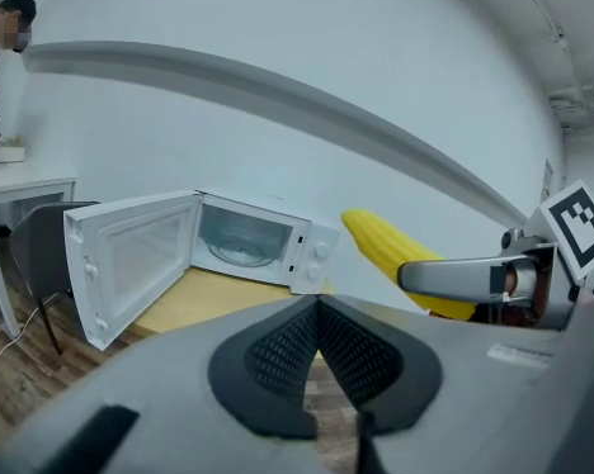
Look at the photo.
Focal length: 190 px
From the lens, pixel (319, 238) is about 58 cm away.
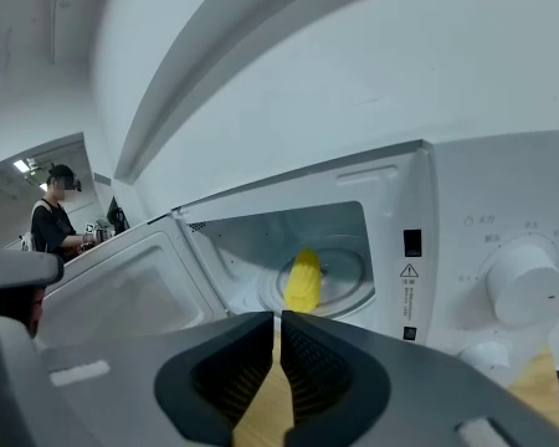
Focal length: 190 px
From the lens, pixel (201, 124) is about 73 cm away.
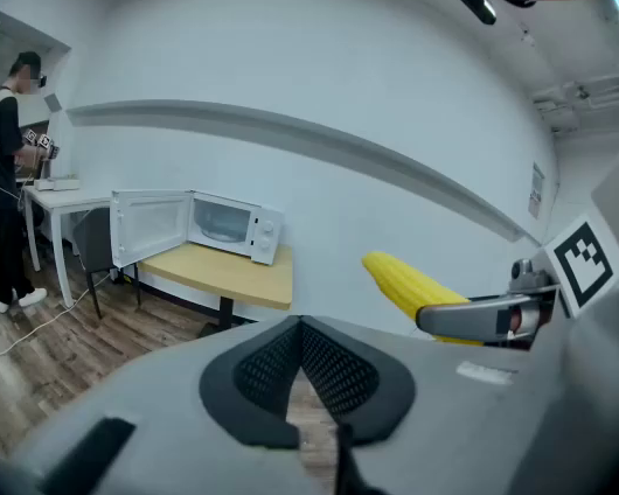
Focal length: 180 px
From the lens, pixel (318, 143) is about 99 cm away.
